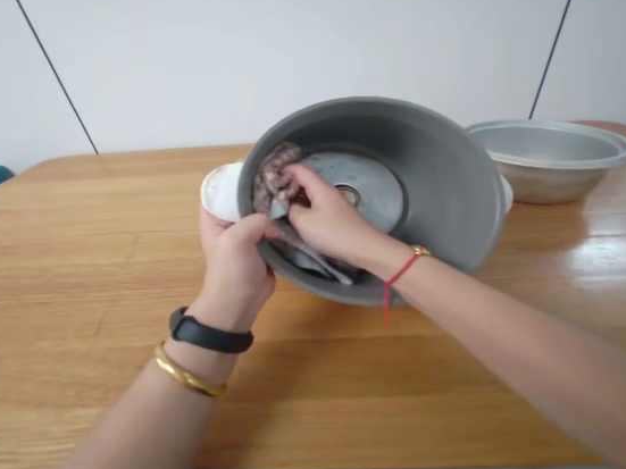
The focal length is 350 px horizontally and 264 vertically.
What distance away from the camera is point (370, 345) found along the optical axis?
38.8 centimetres

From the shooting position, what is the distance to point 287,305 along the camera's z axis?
45.8 cm

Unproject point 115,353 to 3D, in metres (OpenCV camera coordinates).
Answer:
(-0.203, 0.157, 0.394)

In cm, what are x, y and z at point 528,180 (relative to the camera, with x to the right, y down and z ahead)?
(32.2, -10.8, 53.7)

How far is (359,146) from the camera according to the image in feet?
1.35

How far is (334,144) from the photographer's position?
40.4cm

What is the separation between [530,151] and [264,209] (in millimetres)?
531

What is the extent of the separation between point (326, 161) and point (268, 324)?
9.76 inches

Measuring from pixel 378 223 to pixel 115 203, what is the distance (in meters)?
0.58

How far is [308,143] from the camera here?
40.1cm

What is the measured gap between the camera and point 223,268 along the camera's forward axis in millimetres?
266

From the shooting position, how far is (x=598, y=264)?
0.48 metres

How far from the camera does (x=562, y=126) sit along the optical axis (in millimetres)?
569

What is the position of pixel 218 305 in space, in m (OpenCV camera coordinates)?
(-0.069, 0.065, 0.273)

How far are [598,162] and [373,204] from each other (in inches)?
12.96

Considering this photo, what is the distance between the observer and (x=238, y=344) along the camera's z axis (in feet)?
0.95

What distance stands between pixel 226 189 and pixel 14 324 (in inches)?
14.27
